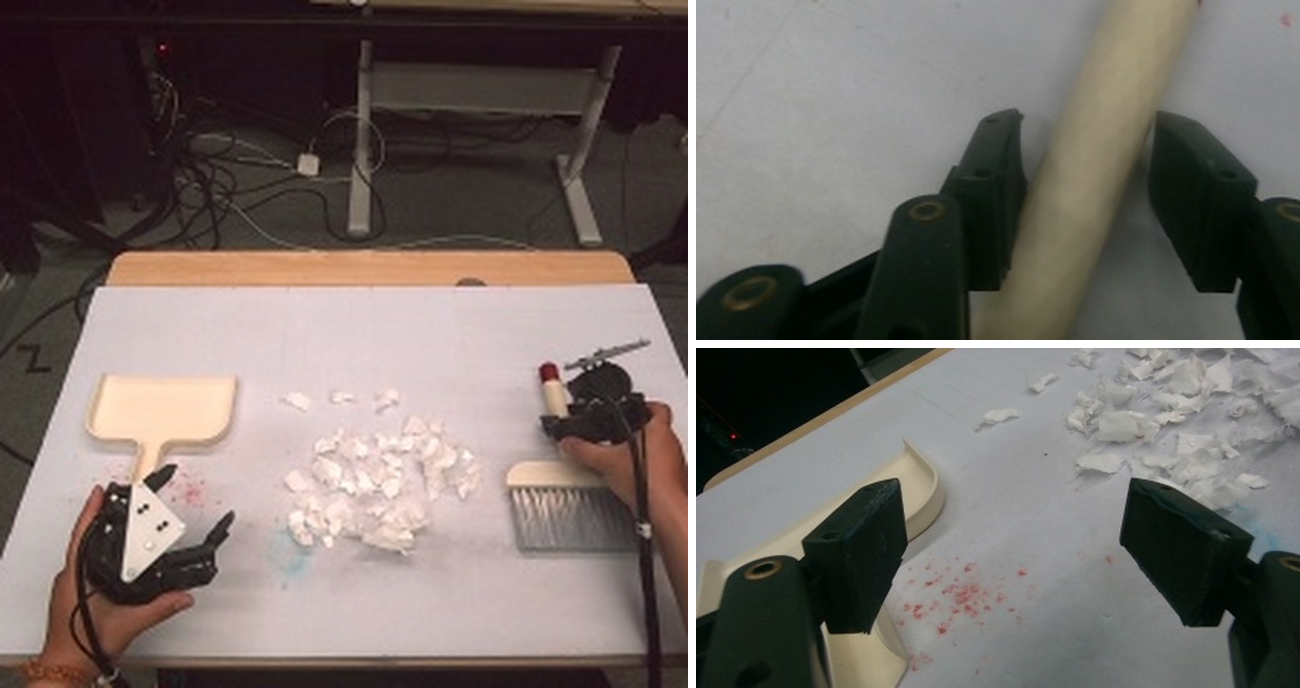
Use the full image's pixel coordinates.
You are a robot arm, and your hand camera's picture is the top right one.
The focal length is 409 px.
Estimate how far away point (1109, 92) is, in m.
0.092
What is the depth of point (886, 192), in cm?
10.6
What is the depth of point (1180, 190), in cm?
8.1
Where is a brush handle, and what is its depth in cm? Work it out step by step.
Pixel: (1107, 124)
Edges: (1060, 118), (1138, 150)
Span in pixels = √((1138 - 1060)² + (150 - 118)²) = 84 px
Actual span ≈ 1.9 cm
Distance from the camera = focal length × actual span / span in pixels = 409 × 1.9 / 84 = 9.3 cm
